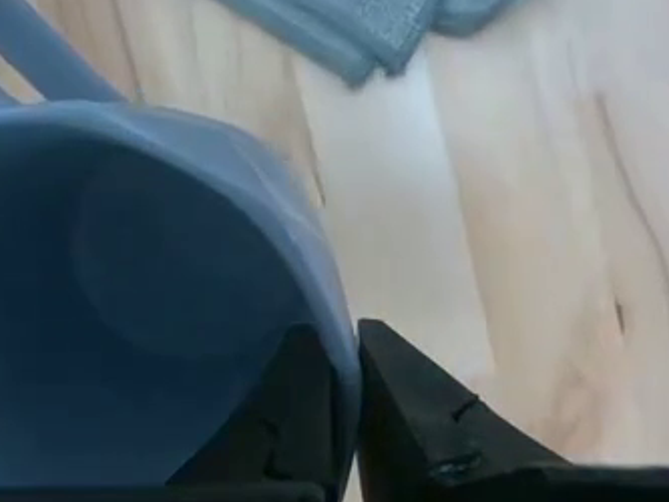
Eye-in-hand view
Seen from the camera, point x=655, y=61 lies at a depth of 9.0 in.
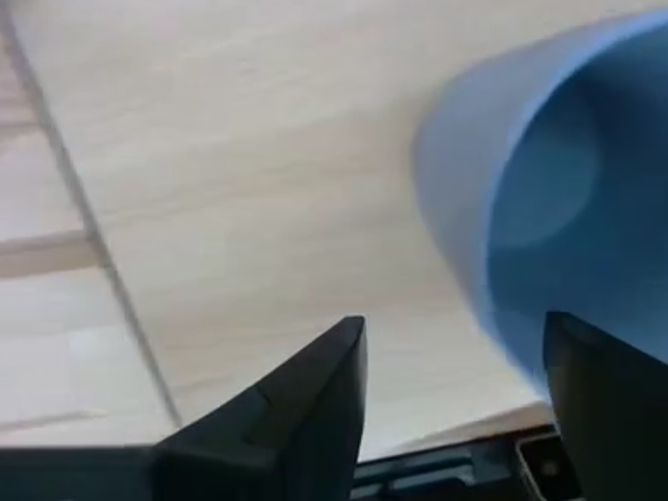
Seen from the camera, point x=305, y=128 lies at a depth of 9.1 in.
